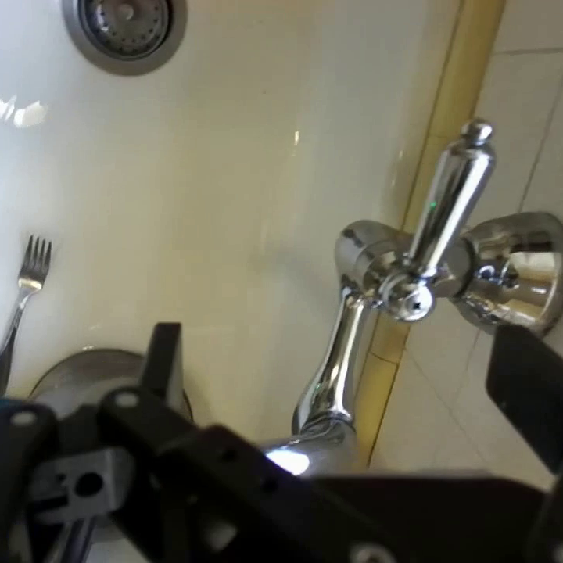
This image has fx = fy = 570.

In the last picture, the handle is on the right.
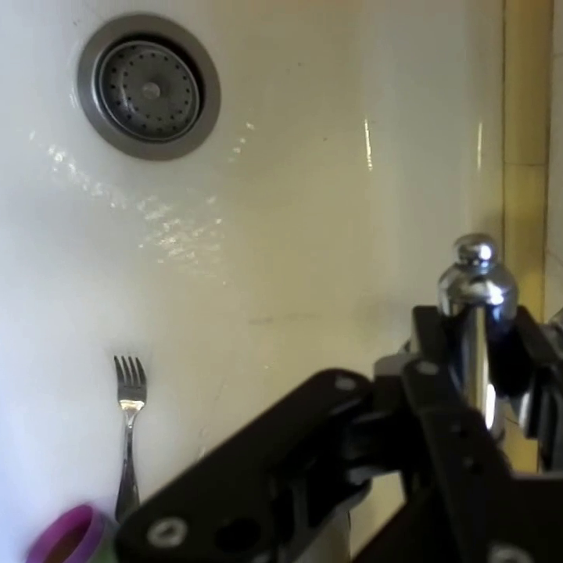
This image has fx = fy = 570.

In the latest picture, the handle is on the left.
